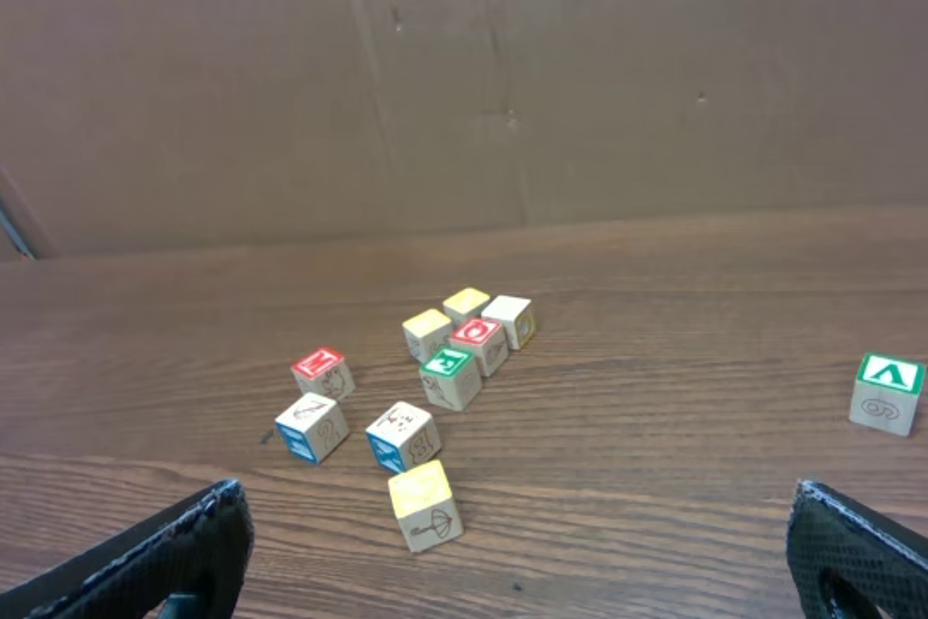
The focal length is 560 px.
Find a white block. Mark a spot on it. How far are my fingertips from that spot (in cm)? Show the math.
Where the fingertips would meet: at (514, 511), depth: about 9.5 cm
White block: at (507, 310), depth: about 43.2 cm
Forward = object depth - fingertip depth = 43.2 - 9.5 = 33.7 cm
Right of the fingertips: about -0.6 cm
Down from the fingertips: about -3.2 cm
Distance = sqrt(forward^2 + right^2 + down^2) = sqrt(33.7^2 + (-0.6)^2 + (-3.2)^2) = 33.9 cm
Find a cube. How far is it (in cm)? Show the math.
Pixel: (889, 375)
Edges: (877, 427), (895, 358)
Size in the image = sqrt((895 - 877)^2 + (427 - 358)^2) = 71 px
True size: about 4.0 cm
Depth = focal length * true size / size in the image = 560 * 4.0 / 71 = 31.5 cm
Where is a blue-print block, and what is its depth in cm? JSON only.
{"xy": [389, 458], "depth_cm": 33.8}
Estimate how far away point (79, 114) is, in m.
0.73
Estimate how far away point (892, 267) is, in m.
0.45
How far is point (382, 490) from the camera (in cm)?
33.5
